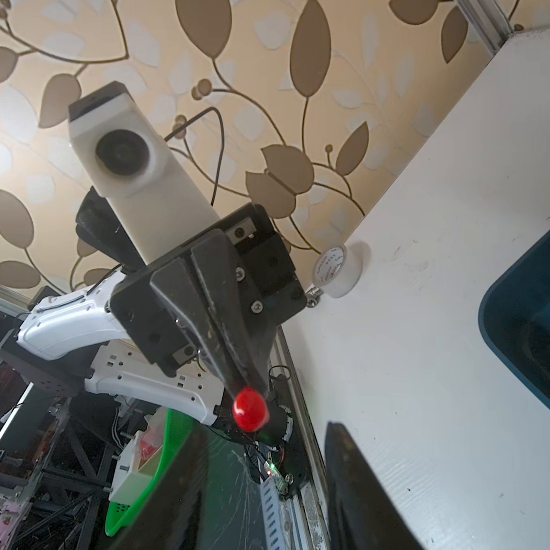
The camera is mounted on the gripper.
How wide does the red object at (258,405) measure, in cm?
1.4 cm
